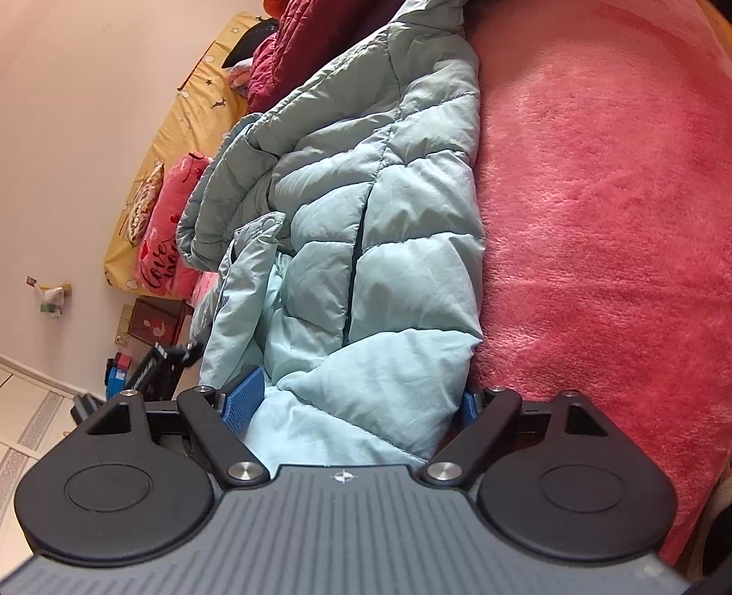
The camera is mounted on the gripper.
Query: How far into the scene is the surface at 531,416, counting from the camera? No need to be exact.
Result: 78 mm.
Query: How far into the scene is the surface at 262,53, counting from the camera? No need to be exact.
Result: 454 mm.
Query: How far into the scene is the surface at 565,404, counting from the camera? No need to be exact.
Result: 74 mm.
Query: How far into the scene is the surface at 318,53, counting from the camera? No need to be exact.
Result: 330 mm.
